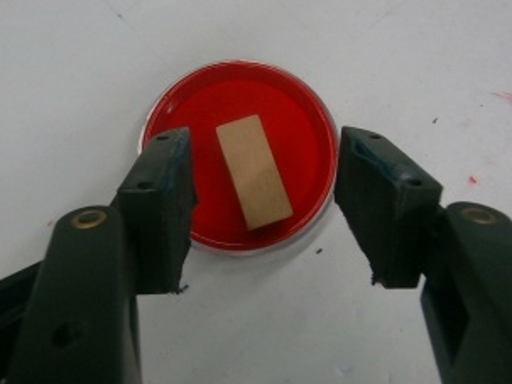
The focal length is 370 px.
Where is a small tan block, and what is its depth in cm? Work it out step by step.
Position in the image: (256, 171)
Opposite edges: (237, 121), (271, 222)
Apparent size = √((271 - 237)² + (222 - 121)²) = 107 px
Real size ≈ 3.4 cm
Depth = focal length · real size / apparent size = 370 · 3.4 / 107 = 11.8 cm
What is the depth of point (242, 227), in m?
0.137
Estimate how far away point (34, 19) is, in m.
0.166
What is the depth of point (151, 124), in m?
0.143
